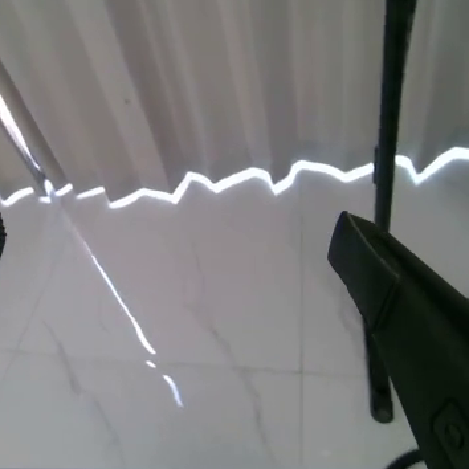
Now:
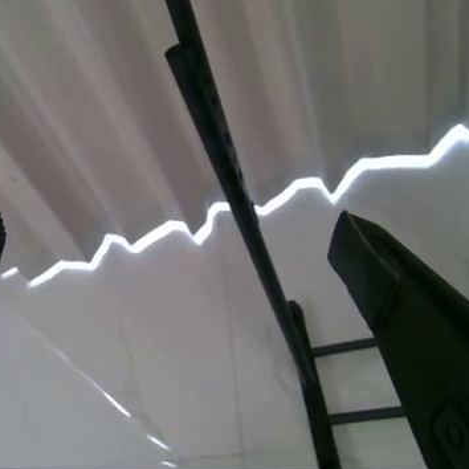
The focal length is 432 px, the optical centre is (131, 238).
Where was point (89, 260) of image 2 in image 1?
[172, 191]
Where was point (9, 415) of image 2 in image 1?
[86, 310]
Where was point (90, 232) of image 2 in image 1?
[178, 166]
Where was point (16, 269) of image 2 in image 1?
[103, 189]
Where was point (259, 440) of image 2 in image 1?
[317, 365]
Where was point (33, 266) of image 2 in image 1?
[119, 189]
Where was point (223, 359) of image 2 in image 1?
[292, 296]
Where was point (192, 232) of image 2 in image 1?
[273, 182]
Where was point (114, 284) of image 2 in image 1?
[194, 217]
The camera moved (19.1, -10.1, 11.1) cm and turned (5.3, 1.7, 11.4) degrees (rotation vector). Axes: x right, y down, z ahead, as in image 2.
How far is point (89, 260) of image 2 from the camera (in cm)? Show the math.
Match in image 1: (172, 191)
Lens distortion: small
Corrected for the turn = (172, 191) rotated by (-5.3, -1.7, -11.4) degrees = (153, 225)
Shift in x = 153 - 89 = 64 px
Pixels from centre = 153 - 131 = 22 px
Depth = (focal length * move right - pixels from centre * move ahead) / shift = (432 * 19.1 - 22 * 11.1) / 64 = (8251.2 - 244.2) / 64 = 8007 / 64 = 125.1 cm
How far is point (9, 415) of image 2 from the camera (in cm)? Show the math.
Match in image 1: (86, 310)
Lens distortion: small
Corrected for the turn = (86, 310) rotated by (-5.3, -1.7, -11.4) degrees = (92, 361)
Shift in x = 92 - 9 = 83 px
Pixels from centre = 92 - 131 = -39 px
Depth = (focal length * move right - pixels from centre * move ahead) / shift = (432 * 19.1 - (-39) * 11.1) / 83 = (8251.2 - (-432.9)) / 83 = 8684.1 / 83 = 104.6 cm
